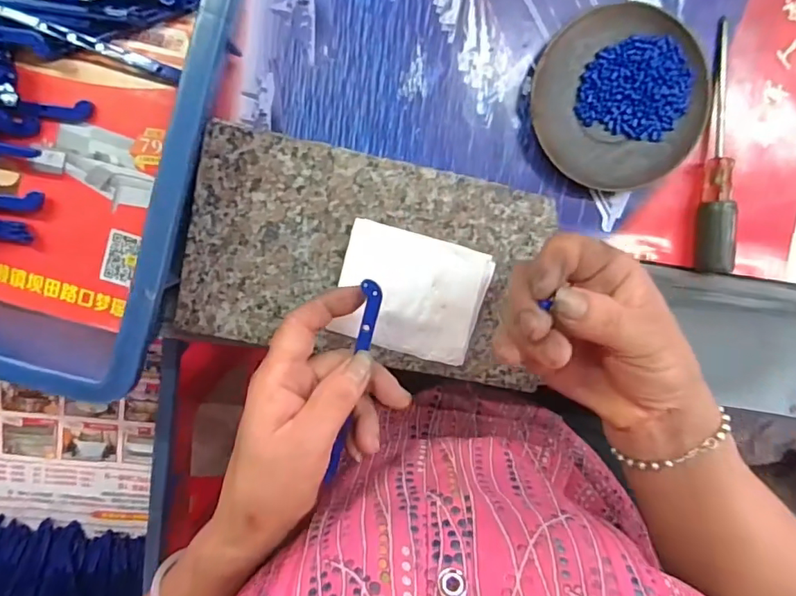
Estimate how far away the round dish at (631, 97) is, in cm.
33.9
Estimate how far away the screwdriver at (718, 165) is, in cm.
34.1
